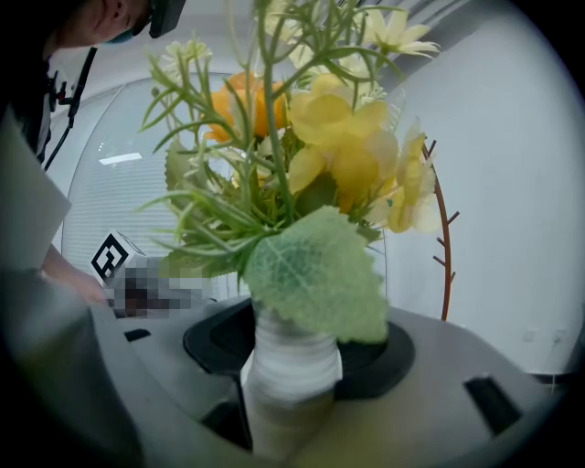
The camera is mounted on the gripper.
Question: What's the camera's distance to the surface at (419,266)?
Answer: Estimated at 91.4 centimetres.

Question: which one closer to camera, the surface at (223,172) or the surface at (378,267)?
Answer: The surface at (223,172) is closest.

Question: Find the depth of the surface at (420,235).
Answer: I'd estimate 91.6 centimetres.

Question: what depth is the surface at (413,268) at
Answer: Approximately 94.8 centimetres.

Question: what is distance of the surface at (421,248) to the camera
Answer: Its depth is about 90.4 centimetres.

